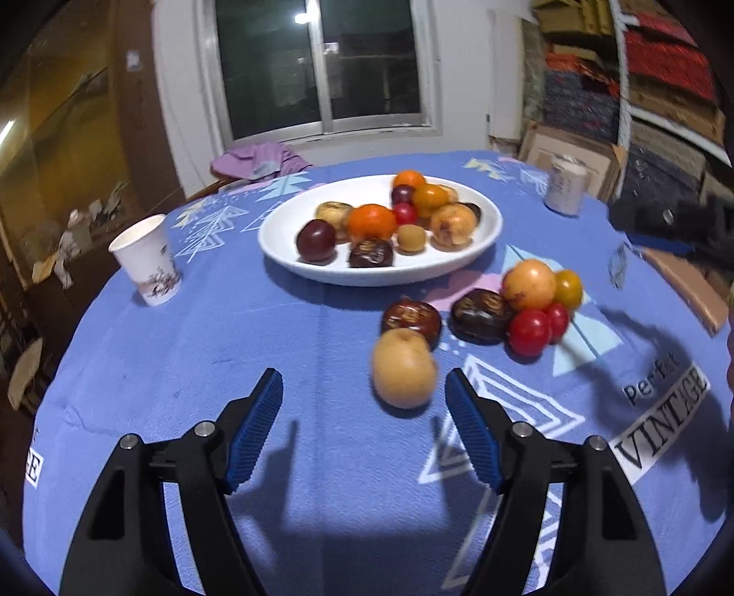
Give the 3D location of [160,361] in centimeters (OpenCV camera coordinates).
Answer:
(-17.1, 5.0, 19.0)

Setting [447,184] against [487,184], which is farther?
[487,184]

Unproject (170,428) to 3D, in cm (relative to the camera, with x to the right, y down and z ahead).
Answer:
(-13.0, 8.5, 14.4)

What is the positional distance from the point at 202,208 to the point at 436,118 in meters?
1.317

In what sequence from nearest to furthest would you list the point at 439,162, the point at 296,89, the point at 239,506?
the point at 239,506 < the point at 439,162 < the point at 296,89

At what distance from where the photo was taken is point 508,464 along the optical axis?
0.199ft

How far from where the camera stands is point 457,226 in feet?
0.778

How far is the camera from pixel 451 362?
0.175 m

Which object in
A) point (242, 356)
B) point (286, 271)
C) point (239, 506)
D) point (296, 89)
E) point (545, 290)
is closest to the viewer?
point (239, 506)

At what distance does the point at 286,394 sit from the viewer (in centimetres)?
16.7

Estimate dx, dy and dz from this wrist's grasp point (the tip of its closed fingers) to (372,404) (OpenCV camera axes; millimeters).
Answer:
(6, 25, 28)

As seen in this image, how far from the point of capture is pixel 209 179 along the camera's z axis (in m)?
1.199

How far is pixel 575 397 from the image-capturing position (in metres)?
0.137

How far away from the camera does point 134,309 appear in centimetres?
25.0

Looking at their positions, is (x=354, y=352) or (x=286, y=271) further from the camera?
(x=286, y=271)

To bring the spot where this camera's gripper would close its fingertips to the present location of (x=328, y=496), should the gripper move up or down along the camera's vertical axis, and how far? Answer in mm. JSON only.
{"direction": "down", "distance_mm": 62}

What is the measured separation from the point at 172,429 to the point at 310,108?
1.524 m

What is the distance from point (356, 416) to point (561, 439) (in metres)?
0.124

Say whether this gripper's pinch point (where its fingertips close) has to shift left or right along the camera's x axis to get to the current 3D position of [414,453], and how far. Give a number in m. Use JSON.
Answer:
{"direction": "right", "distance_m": 0.027}

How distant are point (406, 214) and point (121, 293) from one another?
37.9 centimetres

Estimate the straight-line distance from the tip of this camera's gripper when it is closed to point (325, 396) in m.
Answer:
0.046

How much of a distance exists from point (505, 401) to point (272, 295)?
0.674 ft

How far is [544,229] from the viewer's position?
308mm

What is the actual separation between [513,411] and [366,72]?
1.583 metres

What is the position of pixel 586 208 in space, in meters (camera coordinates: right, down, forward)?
(0.391, -0.164, 0.357)

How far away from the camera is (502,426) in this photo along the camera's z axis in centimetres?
7.4
